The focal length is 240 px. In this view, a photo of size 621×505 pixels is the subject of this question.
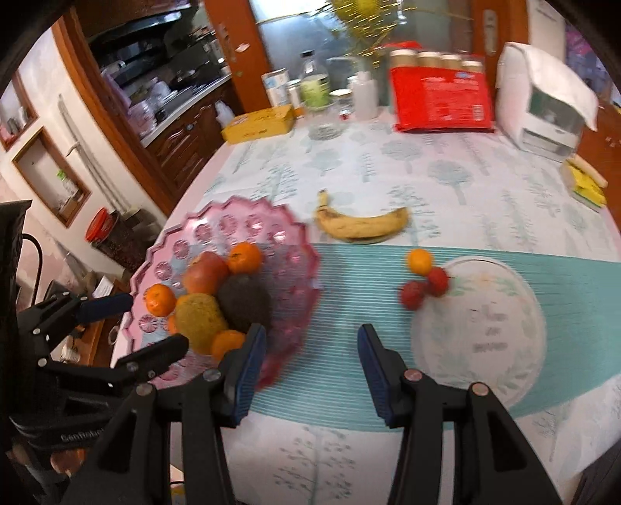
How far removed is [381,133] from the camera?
0.465m

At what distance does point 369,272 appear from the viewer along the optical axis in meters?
0.293

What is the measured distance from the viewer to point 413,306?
9.29 inches

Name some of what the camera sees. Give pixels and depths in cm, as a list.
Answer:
- banana [363,225]: 29.5 cm
- teal striped mat [349,272]: 29.9 cm
- table [485,187]: 33.2 cm

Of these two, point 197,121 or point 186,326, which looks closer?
point 186,326

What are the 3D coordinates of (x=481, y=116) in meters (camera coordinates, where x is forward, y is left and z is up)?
(0.381, -0.418, 0.372)

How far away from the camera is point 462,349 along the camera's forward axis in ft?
0.716

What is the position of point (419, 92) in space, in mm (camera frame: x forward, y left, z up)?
(369, -233, 377)

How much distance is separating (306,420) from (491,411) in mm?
211

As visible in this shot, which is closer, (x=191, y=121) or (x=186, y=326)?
(x=186, y=326)

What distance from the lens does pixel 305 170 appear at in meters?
0.430

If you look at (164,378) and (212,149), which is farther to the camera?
(212,149)

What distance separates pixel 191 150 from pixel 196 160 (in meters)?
0.087

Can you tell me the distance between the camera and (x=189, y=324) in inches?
8.70

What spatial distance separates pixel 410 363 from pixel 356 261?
14.5 centimetres

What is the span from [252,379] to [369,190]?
0.353m

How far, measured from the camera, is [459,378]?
20.3 centimetres

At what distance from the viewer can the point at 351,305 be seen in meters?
0.276
